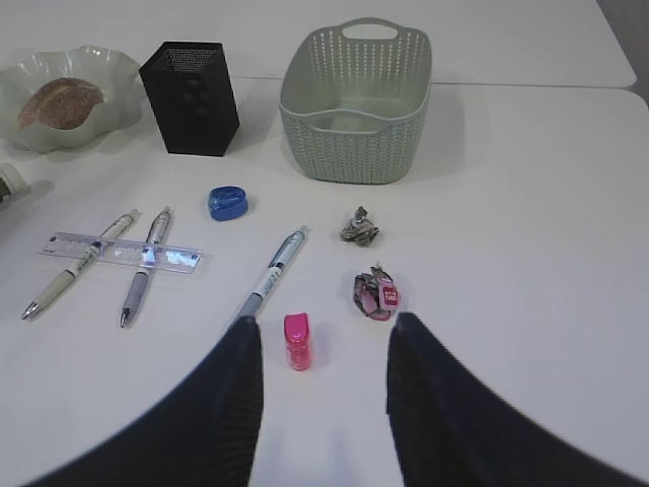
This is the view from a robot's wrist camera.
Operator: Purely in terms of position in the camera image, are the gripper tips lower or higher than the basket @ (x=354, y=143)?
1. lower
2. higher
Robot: 1.
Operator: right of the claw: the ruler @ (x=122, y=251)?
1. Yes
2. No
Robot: 2.
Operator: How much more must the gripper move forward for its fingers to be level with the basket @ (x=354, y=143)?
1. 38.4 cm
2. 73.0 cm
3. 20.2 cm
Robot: 1.
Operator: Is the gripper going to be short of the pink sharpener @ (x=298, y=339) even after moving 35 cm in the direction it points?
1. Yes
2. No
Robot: 2.
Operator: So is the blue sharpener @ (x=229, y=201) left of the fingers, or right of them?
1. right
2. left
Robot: 2.
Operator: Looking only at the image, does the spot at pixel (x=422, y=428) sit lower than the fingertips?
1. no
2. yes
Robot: 2.
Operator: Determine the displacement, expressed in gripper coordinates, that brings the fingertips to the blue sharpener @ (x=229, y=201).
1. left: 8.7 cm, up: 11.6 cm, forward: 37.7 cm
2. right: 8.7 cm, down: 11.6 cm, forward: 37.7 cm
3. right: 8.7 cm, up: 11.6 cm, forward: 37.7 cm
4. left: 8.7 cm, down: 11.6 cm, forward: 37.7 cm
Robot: 4.
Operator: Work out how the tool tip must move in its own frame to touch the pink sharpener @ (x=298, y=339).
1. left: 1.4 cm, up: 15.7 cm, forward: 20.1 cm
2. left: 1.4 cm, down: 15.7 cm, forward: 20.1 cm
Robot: 2.
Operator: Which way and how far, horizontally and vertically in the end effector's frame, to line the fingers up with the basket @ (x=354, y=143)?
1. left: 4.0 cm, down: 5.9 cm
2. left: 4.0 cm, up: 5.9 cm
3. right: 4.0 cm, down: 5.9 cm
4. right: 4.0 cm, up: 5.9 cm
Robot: 3.
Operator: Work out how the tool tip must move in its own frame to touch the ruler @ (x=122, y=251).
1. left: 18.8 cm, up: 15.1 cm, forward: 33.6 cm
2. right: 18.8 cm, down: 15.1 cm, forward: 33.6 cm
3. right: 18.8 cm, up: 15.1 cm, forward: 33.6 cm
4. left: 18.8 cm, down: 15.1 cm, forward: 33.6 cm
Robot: 4.
